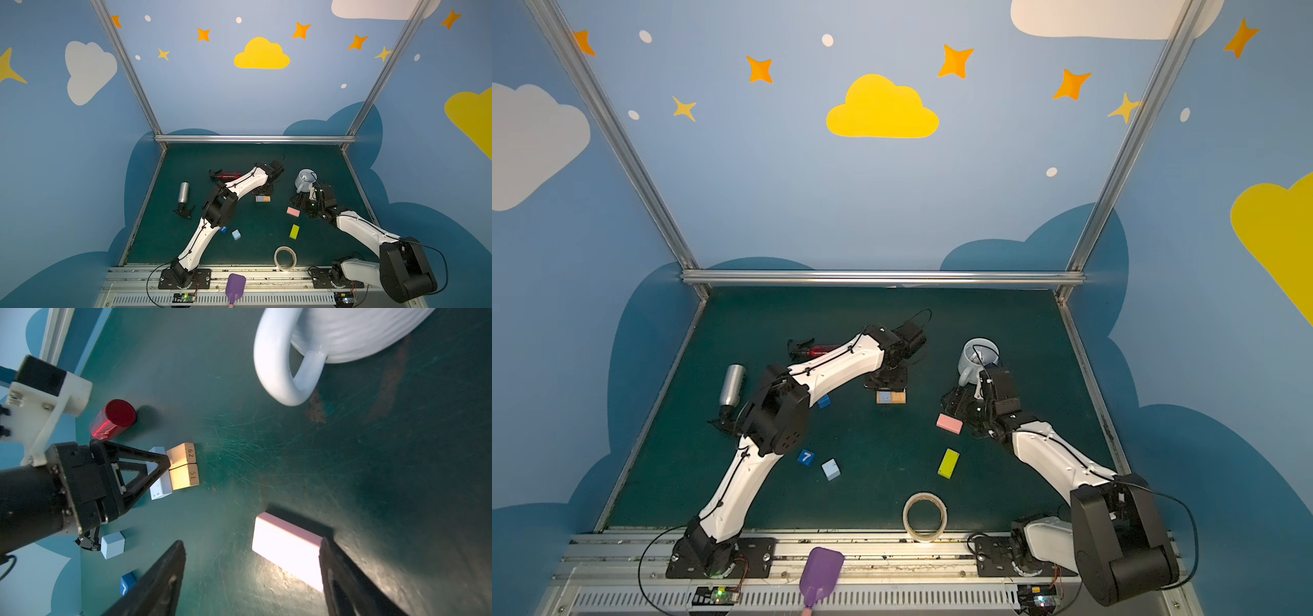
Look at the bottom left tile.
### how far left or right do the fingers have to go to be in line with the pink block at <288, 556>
Right: 0.033 metres

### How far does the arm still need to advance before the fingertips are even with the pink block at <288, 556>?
0.023 metres

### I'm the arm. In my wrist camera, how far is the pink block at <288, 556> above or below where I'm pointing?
Down: 0.042 metres

